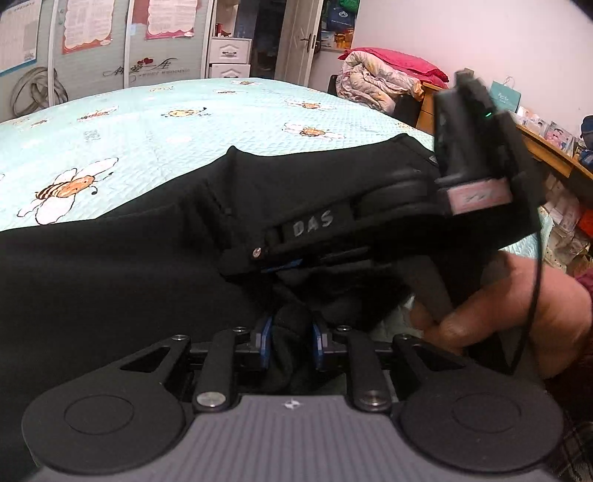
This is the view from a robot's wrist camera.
Which is closer to where the photo was taken from, the point at (443, 53) or the point at (470, 333)?
The point at (470, 333)
In the actual world, the bed at (155, 122) is how far from the point at (424, 265)?
27.5 in
The point at (395, 438) or the point at (258, 119): which one is nearer the camera?
The point at (395, 438)
i need the depth for the bed at (155, 122)
23.0 in
